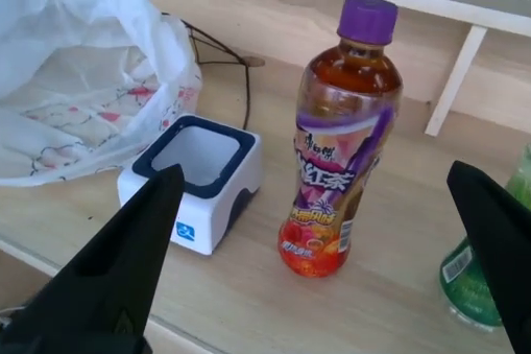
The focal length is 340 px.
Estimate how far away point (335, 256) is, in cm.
28.5
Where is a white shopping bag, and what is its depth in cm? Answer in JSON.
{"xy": [61, 89], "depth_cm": 50.3}
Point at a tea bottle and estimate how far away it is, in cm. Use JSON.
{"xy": [338, 146], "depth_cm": 20.5}
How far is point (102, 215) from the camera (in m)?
0.34
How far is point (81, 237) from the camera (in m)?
0.32
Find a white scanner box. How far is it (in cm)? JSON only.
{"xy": [193, 180], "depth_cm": 30.3}
